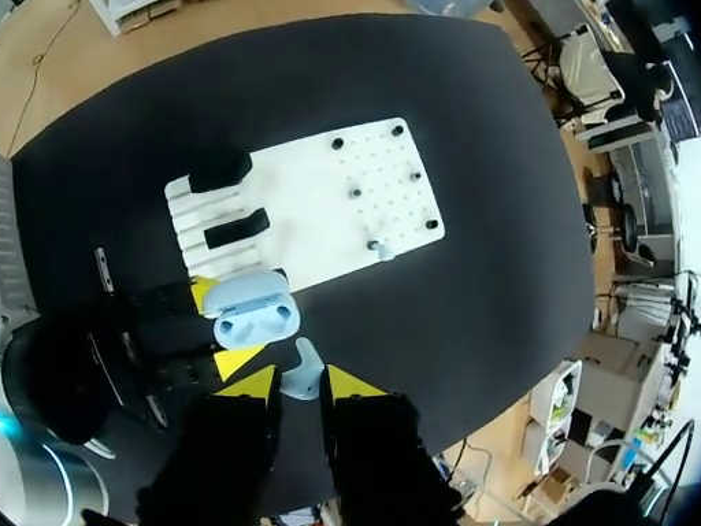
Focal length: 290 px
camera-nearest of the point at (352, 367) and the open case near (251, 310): open case near (251, 310)
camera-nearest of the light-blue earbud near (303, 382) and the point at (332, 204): light-blue earbud near (303, 382)
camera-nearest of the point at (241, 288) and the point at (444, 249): point at (241, 288)
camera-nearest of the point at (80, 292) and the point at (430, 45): point at (80, 292)
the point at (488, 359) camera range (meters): 0.382
